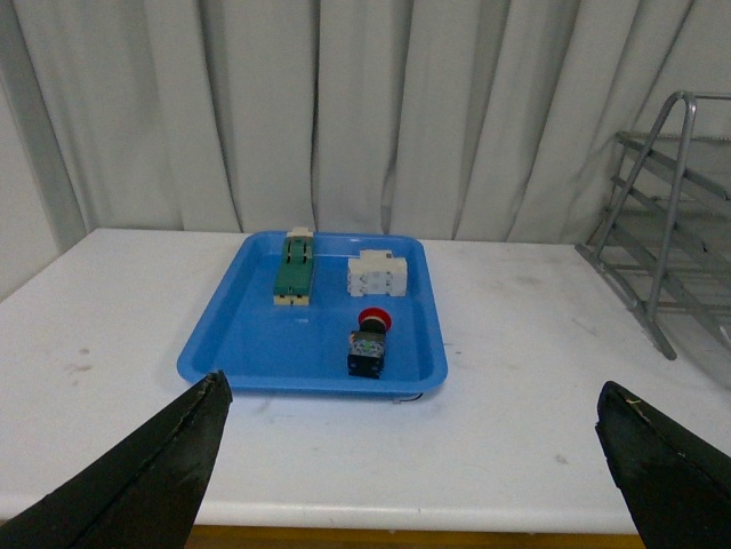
Estimate how much forward motion is left before the fingertips come level with the blue tray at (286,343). Report lengths in millimetres. Format: JSON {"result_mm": 336}
Is the blue tray leftward or rightward of the gripper? Format: JSON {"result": "left"}
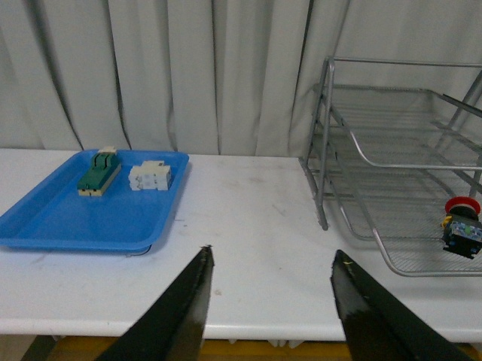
Estimate how much forward motion is left before the fingertips come level with the button at (461,226). Report lengths in millimetres. Format: JSON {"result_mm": 203}
Is the button at (461,226) leftward or rightward of the gripper? Format: JSON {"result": "right"}
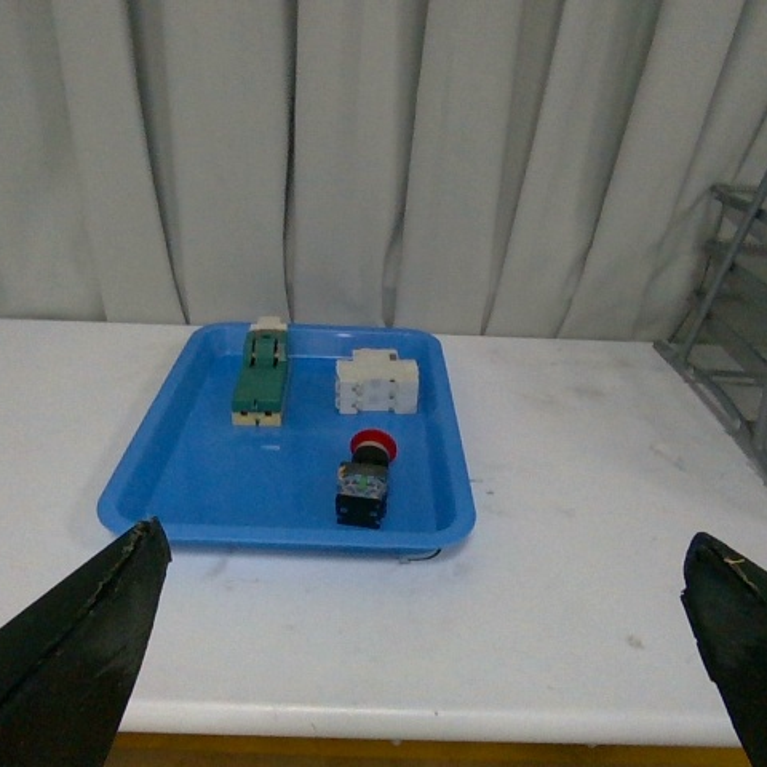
Estimate how much forward motion is left before the fingertips come level with the button at (366,473). Report lengths in millimetres. Format: JSON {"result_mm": 306}
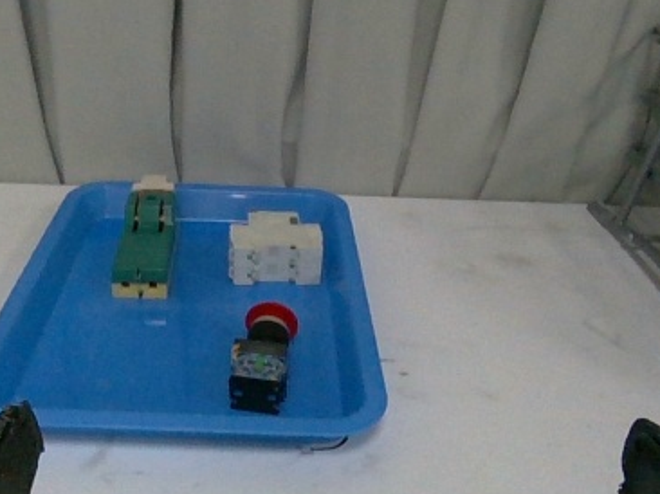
Estimate how much forward motion is left before the fingertips come level with the button. Report lengths in millimetres. Format: JSON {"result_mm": 304}
